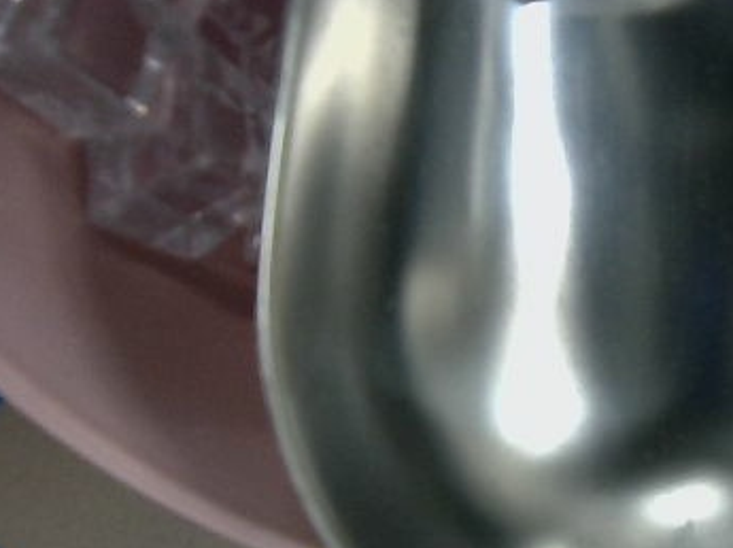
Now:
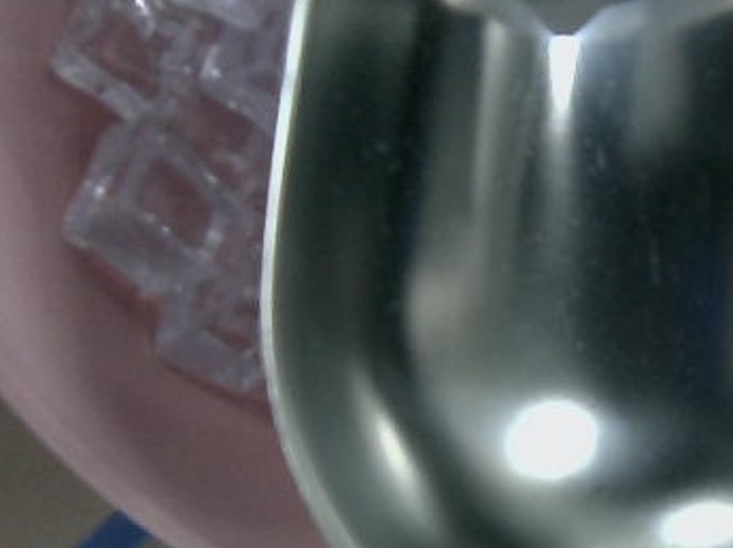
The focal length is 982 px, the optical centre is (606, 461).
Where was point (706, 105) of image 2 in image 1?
moved
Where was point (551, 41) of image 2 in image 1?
out of view
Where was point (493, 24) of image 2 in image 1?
out of view
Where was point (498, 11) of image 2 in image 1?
out of view
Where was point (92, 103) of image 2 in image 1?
out of view
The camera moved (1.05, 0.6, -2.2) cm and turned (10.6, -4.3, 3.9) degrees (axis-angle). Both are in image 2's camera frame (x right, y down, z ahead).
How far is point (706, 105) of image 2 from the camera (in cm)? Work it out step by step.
Same point in image 1: it moved, so can't triangulate
Depth ≈ 13.4 cm
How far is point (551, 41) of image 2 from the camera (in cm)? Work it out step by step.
Same point in image 1: out of view, so can't triangulate
Depth ≈ 13.4 cm
